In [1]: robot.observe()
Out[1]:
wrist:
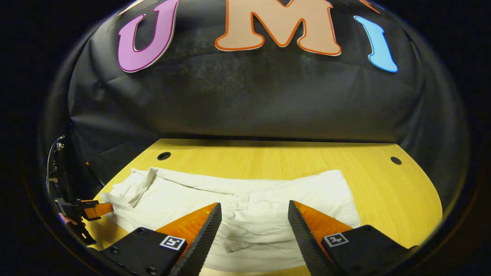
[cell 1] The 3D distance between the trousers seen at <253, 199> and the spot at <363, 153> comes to 16.8 in.
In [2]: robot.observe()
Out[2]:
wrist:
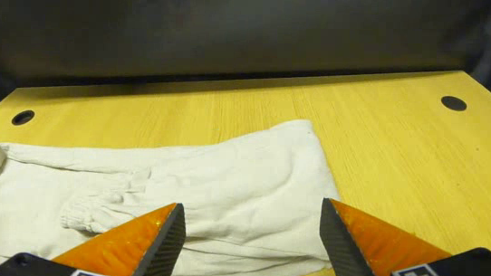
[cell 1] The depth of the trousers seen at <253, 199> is 9.9 in.
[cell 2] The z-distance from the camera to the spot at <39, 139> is 16.6 in.
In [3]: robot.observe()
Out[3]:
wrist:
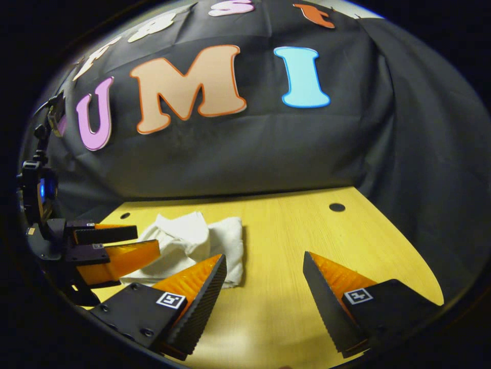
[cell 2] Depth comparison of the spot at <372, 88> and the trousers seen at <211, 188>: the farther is the spot at <372, 88>.
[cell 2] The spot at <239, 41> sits 18.7 in from the camera.
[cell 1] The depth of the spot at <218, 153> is 18.3 in.
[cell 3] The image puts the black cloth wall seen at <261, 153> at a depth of 20.6 in.
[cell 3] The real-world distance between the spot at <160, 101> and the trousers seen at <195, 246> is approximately 19.5 in.
